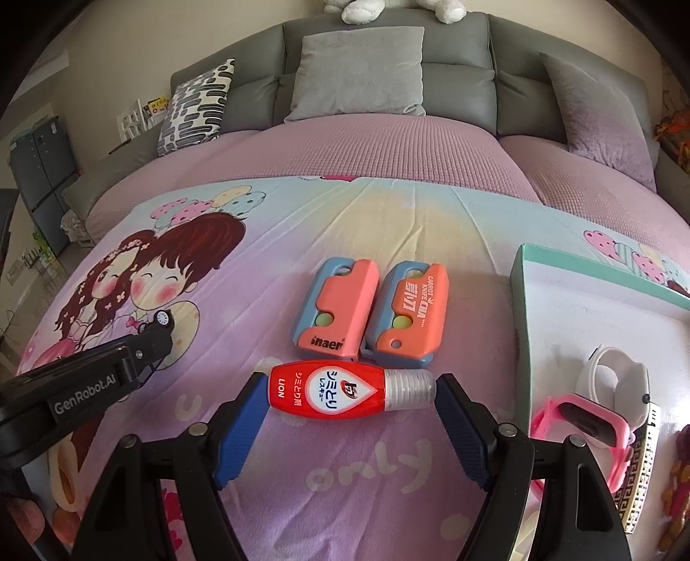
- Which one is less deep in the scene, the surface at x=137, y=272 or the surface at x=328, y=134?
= surface at x=137, y=272
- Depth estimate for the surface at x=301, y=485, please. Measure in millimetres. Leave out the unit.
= 106
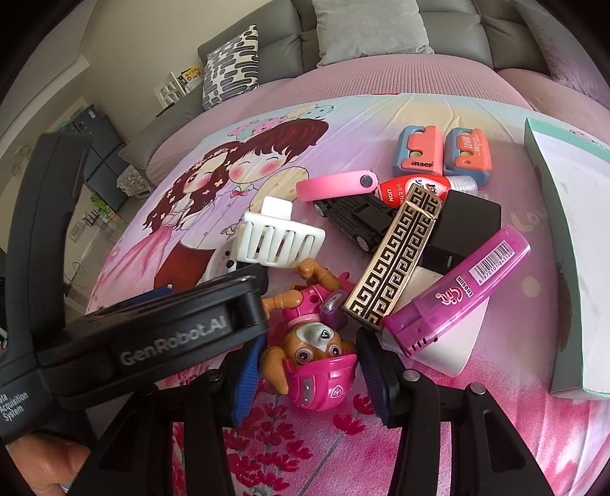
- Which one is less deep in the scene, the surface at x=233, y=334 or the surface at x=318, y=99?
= surface at x=233, y=334
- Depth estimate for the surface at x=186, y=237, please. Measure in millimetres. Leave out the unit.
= 241
